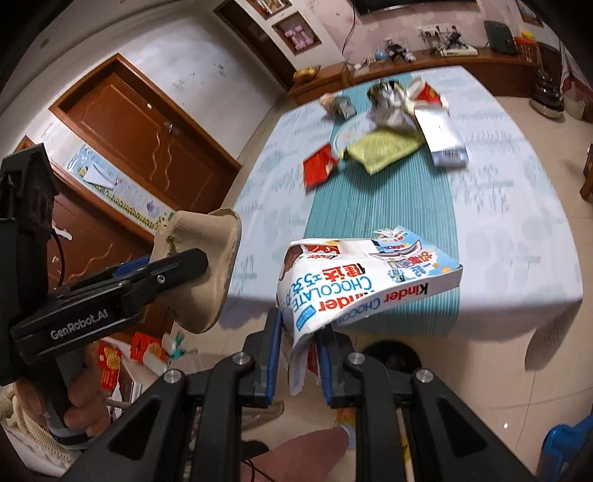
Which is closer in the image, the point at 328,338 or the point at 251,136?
the point at 328,338

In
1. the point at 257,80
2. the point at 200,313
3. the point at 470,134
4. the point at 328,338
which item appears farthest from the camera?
the point at 257,80

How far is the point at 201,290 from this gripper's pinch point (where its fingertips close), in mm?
65

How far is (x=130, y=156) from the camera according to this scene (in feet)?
4.879

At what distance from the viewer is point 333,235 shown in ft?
1.061

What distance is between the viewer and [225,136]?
87.96 inches

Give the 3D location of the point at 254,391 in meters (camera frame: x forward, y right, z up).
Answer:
(0.068, -0.015, -0.048)

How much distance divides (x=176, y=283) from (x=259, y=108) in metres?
3.249

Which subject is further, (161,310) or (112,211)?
(161,310)

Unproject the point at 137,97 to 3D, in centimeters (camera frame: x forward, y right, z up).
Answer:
(139.7, -158.0, 156.0)

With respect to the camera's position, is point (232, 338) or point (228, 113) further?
point (228, 113)

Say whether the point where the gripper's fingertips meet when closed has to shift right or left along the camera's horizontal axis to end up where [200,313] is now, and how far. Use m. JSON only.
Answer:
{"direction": "left", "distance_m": 0.065}

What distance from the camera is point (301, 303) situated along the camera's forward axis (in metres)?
0.098

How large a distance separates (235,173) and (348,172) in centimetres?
227.0

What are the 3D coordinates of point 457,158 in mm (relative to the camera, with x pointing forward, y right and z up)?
(239, 225, 137)

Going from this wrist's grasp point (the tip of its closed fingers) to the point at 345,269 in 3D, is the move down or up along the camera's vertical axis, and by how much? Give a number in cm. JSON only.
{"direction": "up", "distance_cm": 3.0}

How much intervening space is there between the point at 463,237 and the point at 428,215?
5.6 centimetres

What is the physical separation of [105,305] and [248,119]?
9.924ft

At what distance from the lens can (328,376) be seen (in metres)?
0.072

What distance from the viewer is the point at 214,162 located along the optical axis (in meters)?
2.248

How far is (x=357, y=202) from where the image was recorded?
328mm

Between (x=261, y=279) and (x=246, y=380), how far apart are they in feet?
0.959

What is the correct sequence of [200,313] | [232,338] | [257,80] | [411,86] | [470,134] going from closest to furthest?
[200,313], [470,134], [411,86], [232,338], [257,80]

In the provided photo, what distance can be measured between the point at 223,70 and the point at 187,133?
1.098 metres

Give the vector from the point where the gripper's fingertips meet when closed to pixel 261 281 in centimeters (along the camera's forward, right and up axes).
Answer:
(23.1, -5.9, -0.6)

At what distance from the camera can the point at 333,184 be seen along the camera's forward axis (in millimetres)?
377

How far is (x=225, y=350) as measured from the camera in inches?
47.95
